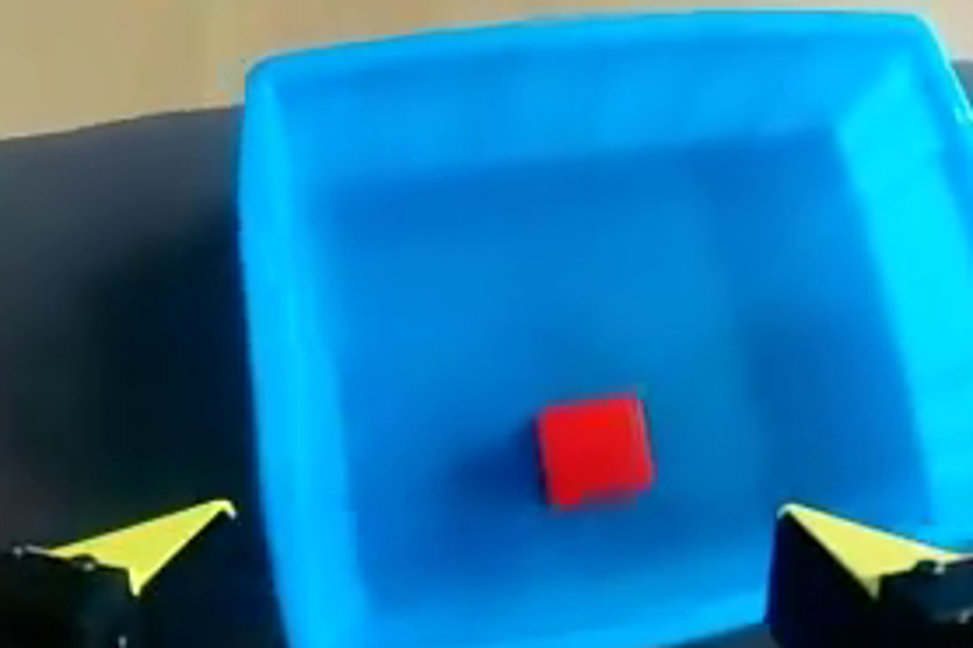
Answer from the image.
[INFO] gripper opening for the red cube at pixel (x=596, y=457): 0.029m
